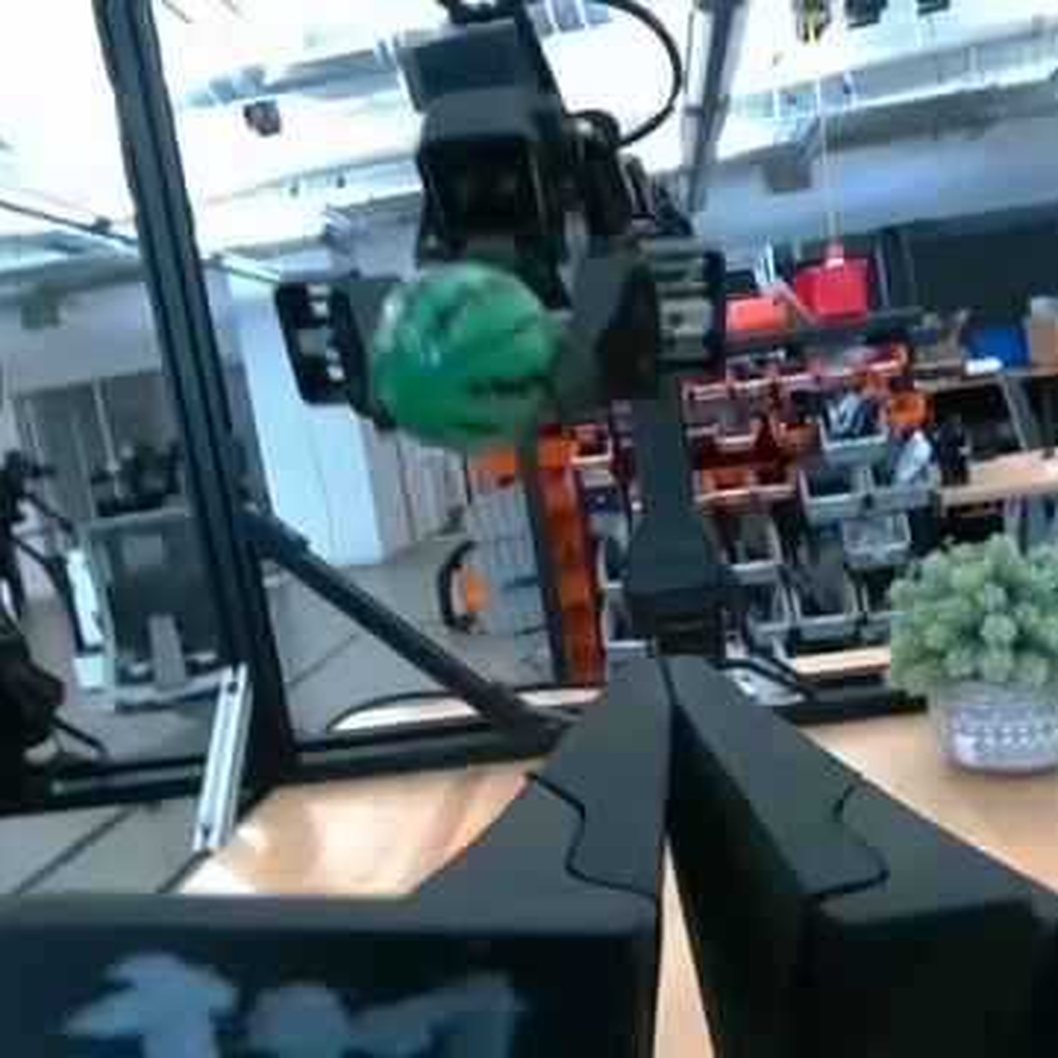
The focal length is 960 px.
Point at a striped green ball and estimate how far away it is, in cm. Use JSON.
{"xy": [465, 333], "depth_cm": 30.4}
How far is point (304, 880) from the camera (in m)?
0.608
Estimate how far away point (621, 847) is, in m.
0.063
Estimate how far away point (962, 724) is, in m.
0.592
